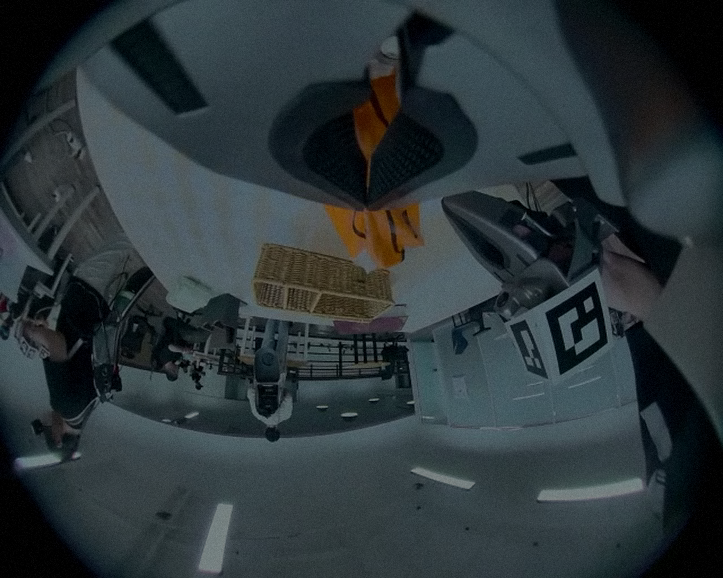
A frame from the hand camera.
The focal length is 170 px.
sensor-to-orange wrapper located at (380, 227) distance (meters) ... 0.12
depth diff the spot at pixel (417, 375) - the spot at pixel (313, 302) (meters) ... 4.00
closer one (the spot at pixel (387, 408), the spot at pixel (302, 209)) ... spot at pixel (302, 209)
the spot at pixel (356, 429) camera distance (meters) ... 3.19
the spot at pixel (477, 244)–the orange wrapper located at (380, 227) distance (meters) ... 0.12
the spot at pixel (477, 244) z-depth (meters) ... 0.16
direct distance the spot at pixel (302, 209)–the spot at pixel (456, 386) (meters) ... 4.27
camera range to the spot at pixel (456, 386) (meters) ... 3.22
